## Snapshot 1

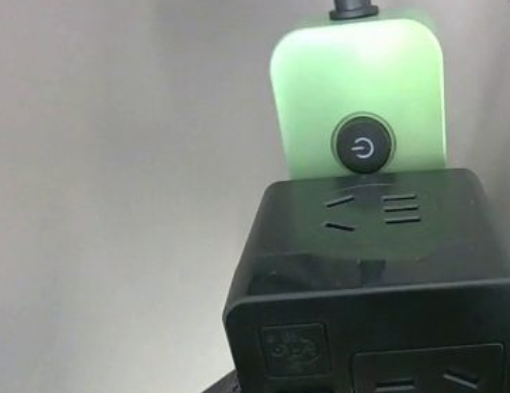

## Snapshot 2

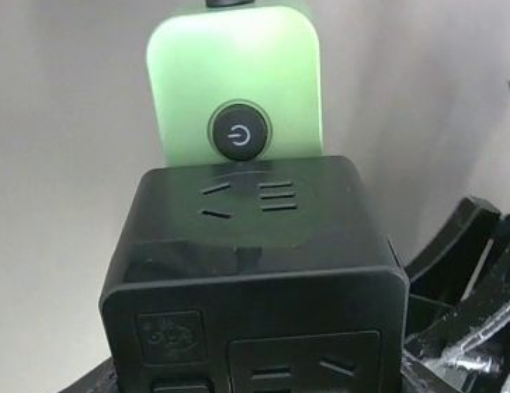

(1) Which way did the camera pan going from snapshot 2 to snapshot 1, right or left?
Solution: left
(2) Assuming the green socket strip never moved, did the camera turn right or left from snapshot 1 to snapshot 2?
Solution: right
